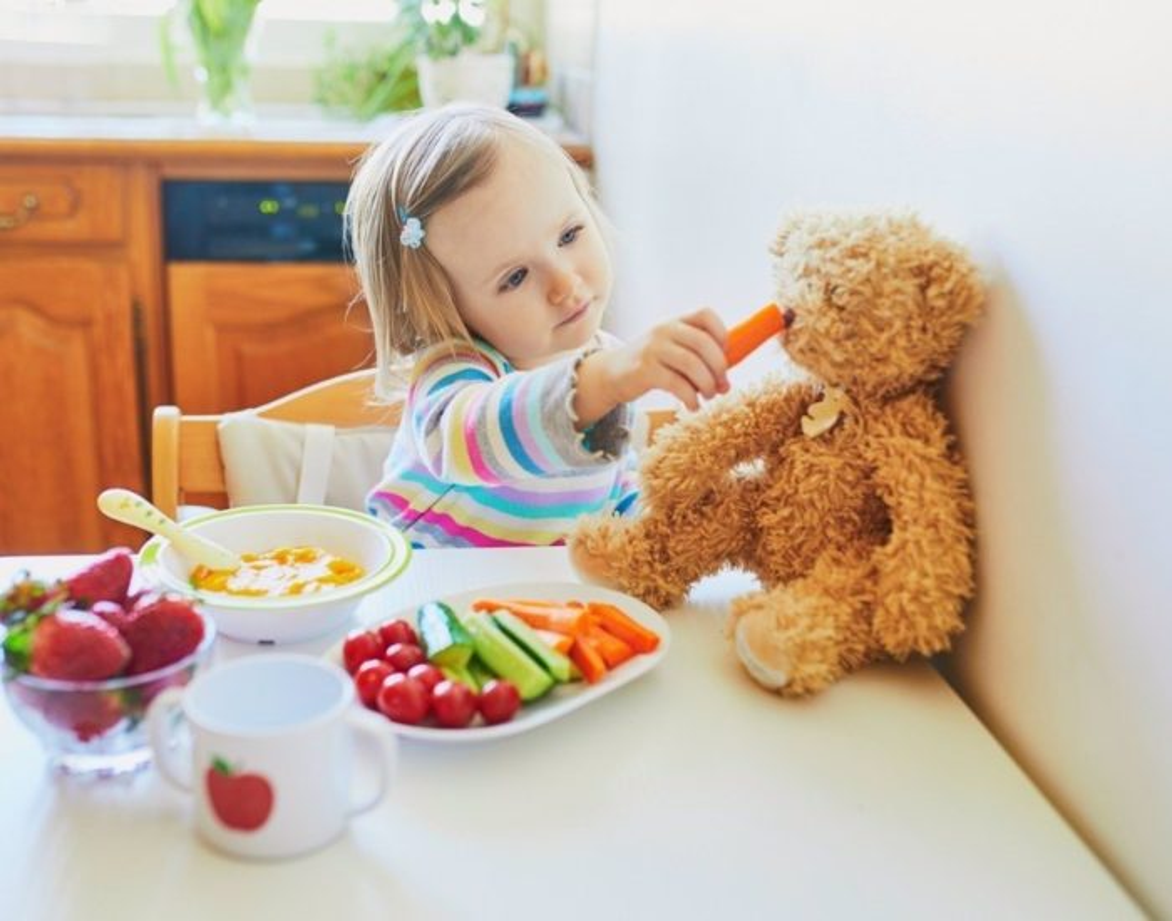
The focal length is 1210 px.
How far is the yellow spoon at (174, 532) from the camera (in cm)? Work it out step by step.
Opposite edges: (100, 493), (235, 569)
True size across the view ≈ 10.3 cm
Apparent size = √((235 - 100)² + (569 - 493)²) = 155 px
Distance from the camera = focal length × true size / apparent size = 1210 × 10.3 / 155 = 80.4 cm
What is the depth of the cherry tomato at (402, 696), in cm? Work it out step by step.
Opposite edges: (376, 699), (428, 699)
True size across the view ≈ 2.9 cm
Apparent size = 428 - 376 = 52 px
Distance from the camera = focal length × true size / apparent size = 1210 × 2.9 / 52 = 67.5 cm
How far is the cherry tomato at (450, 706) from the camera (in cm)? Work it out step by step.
Opposite edges: (451, 679), (451, 728)
True size across the view ≈ 2.7 cm
Apparent size = 728 - 679 = 49 px
Distance from the camera = focal length × true size / apparent size = 1210 × 2.7 / 49 = 66.7 cm
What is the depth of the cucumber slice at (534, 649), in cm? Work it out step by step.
Opposite edges: (498, 609), (572, 679)
True size across the view ≈ 6.1 cm
Apparent size = √((572 - 498)² + (679 - 609)²) = 102 px
Distance from the camera = focal length × true size / apparent size = 1210 × 6.1 / 102 = 72.4 cm
